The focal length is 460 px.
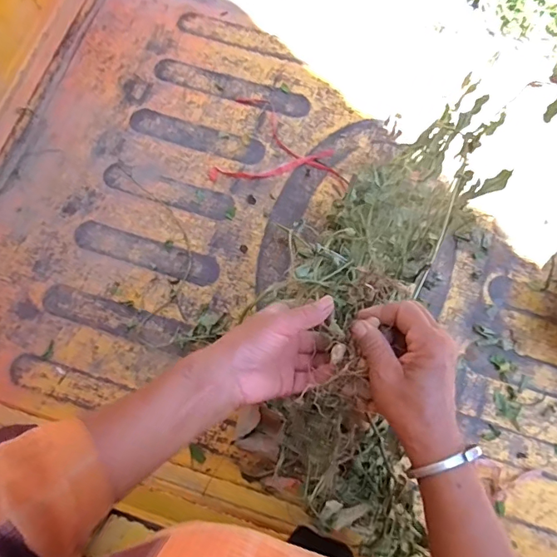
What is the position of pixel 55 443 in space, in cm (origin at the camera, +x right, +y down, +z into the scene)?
(-15.4, 11.4, 32.0)

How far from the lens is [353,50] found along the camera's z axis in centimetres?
166.0

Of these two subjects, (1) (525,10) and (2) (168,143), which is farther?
(1) (525,10)

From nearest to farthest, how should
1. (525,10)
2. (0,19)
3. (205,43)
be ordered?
(0,19), (205,43), (525,10)

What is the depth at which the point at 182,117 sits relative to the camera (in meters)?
0.91

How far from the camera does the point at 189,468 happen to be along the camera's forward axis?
691 millimetres

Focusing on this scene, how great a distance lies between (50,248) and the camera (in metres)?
0.81

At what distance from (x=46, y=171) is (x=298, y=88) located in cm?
51.0

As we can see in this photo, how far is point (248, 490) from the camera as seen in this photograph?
691 millimetres

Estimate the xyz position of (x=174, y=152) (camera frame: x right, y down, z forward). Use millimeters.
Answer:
(-198, -241, 888)

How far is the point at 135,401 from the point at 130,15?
921 mm

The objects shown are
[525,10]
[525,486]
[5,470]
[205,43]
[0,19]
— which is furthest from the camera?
[525,10]

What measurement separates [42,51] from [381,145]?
68.3 centimetres

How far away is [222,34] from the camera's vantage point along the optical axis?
0.96 meters

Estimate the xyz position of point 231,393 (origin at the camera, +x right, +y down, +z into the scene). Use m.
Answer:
(-0.038, 0.092, 0.370)

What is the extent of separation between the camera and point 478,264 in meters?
0.82

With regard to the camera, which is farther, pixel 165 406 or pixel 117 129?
pixel 117 129

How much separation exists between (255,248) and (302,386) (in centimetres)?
43.5

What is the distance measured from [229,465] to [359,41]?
60.76 inches

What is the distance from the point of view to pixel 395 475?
42.7cm

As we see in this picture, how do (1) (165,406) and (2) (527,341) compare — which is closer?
(1) (165,406)

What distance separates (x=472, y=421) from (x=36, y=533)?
0.64 metres

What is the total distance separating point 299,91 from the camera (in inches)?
36.58
